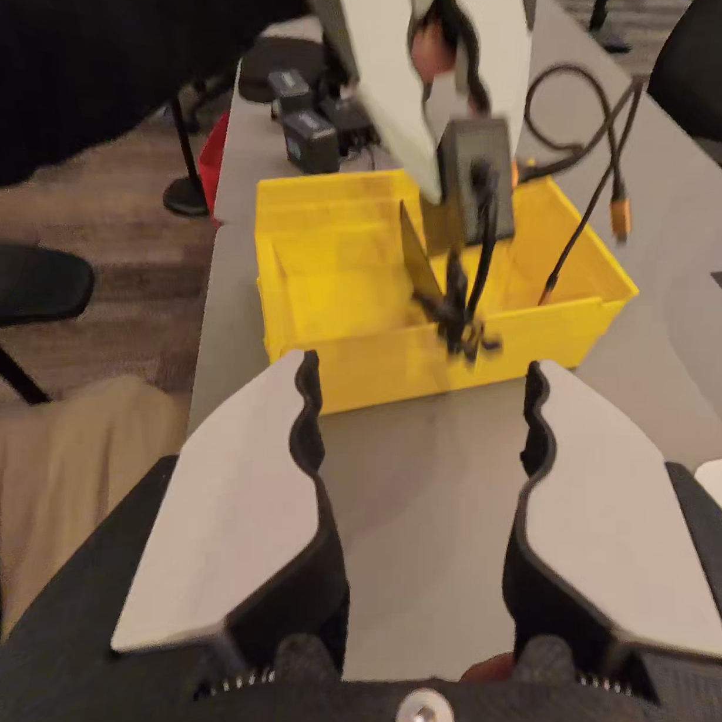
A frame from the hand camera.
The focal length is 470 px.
Tell me if point (395,315) is farther away than point (234,572). Return a boolean.
True

What's the distance from my viewpoint to point (332,346)?
34.3 cm.

Estimate the camera's range to point (174,506).
8.1 cm.

Give an estimate of the distance between point (717,10) and point (174,506).
153.2 cm.

Q: distance between point (27,121) and point (479,488)?
39.0 cm.

how far point (332,346) from point (395,315)
16.1 cm.

What's the depth to point (27,121)?
33.7 cm.

